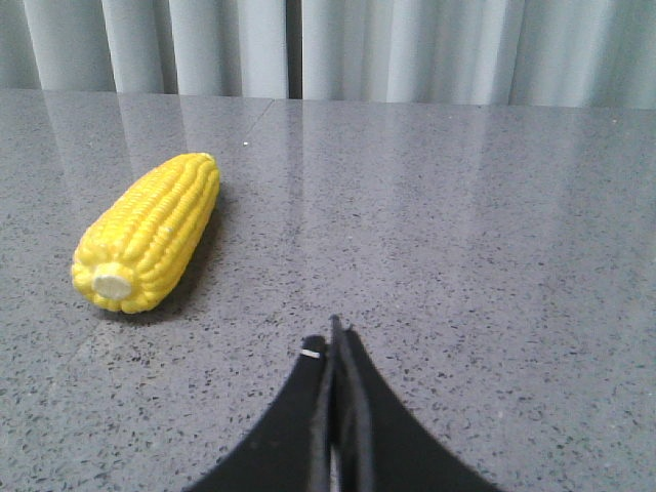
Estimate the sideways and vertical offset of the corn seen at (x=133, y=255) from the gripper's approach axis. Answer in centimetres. Left 9 centimetres, then down 2 centimetres
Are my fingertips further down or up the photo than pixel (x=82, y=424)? Up
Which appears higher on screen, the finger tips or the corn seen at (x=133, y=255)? The corn seen at (x=133, y=255)
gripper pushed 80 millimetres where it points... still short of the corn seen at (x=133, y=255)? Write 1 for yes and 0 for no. 1
